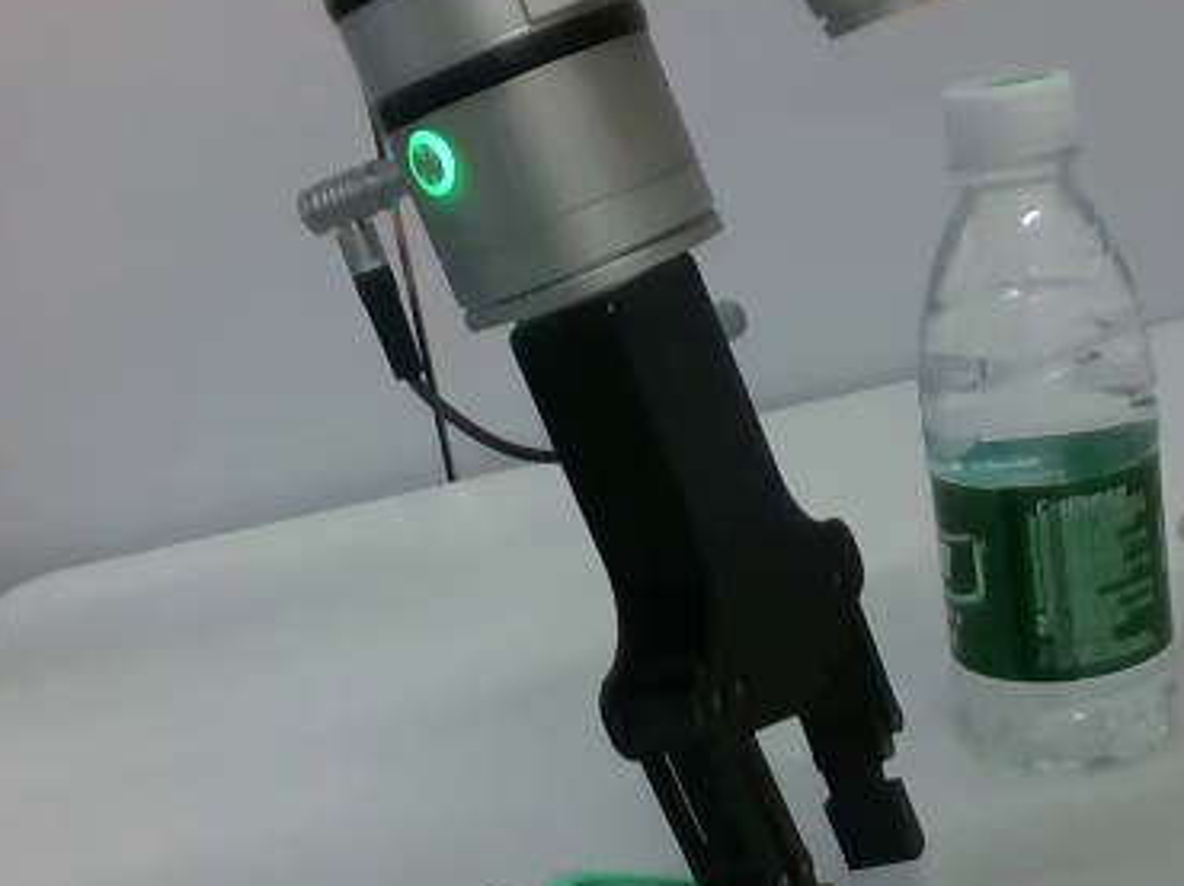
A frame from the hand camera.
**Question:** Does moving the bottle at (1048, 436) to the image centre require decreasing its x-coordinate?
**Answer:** yes

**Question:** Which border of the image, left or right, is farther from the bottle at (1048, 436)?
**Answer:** left

